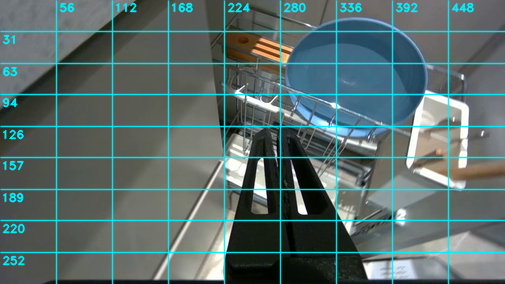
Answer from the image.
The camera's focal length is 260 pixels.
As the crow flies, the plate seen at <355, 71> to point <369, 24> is 8 cm.
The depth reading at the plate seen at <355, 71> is 40 cm.
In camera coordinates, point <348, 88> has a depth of 43 cm.
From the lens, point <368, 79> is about 40 cm away.
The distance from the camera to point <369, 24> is 34 cm.
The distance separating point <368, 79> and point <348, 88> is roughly 4 cm.
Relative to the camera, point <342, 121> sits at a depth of 45 cm.
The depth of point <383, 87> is 40 cm.
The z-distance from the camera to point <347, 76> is 42 cm.
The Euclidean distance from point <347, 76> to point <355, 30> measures 8 cm.
